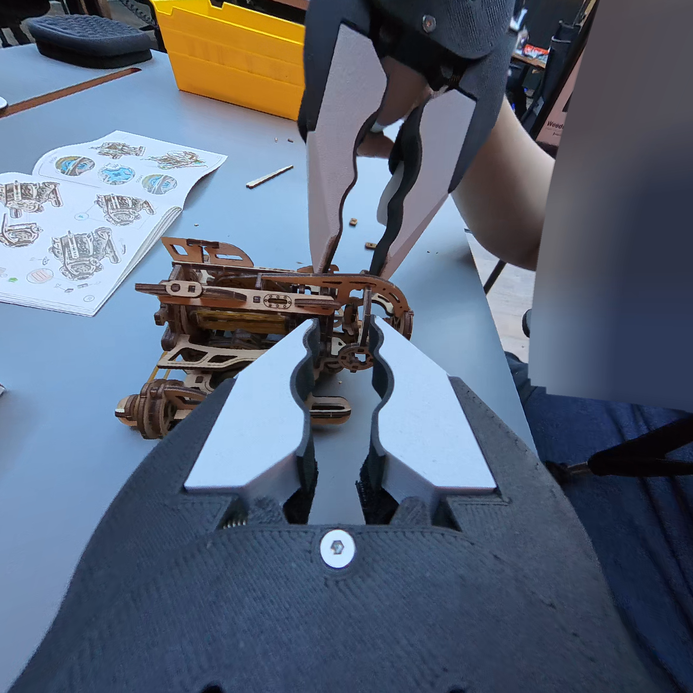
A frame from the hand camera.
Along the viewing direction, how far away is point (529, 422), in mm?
284mm.
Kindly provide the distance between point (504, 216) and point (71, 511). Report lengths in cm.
38.6cm.
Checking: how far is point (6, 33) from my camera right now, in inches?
74.9in.
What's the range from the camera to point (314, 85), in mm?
121mm.
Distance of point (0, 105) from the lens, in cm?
35.2cm.
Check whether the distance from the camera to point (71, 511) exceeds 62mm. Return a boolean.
True
